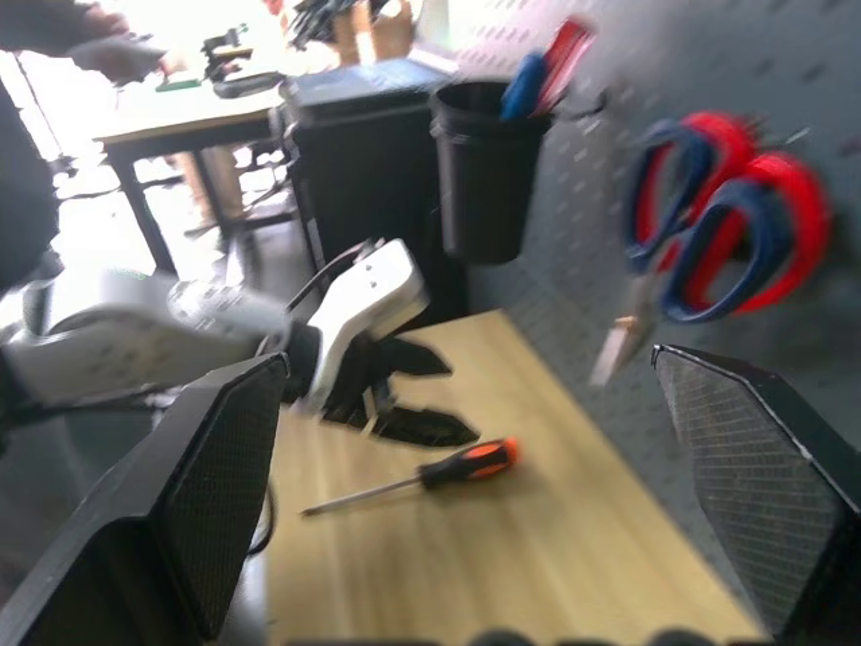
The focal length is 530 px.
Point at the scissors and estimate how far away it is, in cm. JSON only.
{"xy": [736, 194], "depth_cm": 22.1}
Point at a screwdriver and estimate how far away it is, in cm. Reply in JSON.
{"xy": [489, 458], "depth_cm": 42.2}
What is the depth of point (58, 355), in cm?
26.2
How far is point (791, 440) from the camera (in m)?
0.067
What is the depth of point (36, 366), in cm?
26.1
